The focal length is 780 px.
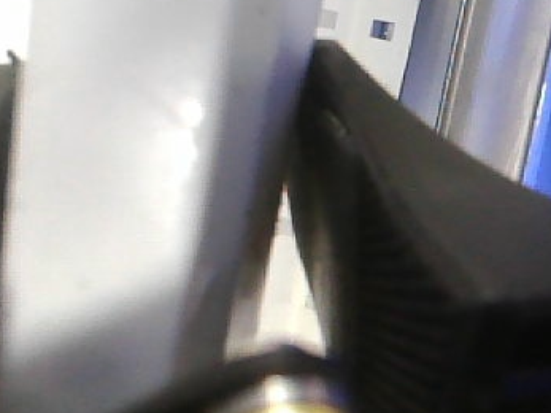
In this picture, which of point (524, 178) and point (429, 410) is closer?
point (429, 410)

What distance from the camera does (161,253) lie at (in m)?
0.090

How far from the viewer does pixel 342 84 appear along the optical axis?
0.104m

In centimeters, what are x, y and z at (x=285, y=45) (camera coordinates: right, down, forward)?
(0.1, -2.0, 9.8)

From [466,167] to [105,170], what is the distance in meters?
0.040

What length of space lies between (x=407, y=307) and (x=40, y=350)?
0.042m

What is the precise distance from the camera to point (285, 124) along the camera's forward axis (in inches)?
4.25

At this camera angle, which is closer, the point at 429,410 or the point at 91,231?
the point at 429,410

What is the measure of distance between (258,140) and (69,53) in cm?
2.4

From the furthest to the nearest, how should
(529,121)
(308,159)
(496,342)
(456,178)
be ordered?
(529,121), (308,159), (456,178), (496,342)

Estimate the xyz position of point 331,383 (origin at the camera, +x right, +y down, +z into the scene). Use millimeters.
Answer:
(5, 14, 65)

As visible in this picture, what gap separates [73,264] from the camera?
0.090 meters

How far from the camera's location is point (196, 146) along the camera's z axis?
0.089 m

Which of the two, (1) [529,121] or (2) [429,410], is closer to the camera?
(2) [429,410]

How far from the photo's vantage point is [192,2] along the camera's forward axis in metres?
0.085

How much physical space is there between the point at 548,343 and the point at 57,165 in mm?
57

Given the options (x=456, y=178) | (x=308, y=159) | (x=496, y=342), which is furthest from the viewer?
(x=308, y=159)

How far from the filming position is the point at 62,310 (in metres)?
0.090

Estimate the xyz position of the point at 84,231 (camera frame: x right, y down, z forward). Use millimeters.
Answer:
(-21, 3, 90)

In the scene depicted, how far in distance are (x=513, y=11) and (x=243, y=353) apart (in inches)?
9.64

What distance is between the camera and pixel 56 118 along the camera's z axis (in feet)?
0.298

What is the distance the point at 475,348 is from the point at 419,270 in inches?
0.40

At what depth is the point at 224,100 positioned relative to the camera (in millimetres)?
90
